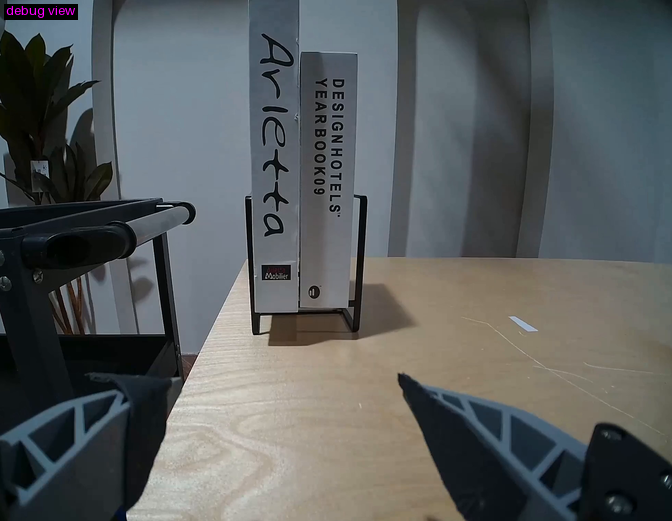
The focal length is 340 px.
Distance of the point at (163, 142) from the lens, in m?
1.49
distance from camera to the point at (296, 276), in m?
0.29
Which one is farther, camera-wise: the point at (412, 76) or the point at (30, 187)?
point at (412, 76)
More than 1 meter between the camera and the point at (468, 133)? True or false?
True
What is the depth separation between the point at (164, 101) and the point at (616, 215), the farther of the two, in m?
0.25
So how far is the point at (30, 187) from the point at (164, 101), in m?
0.71
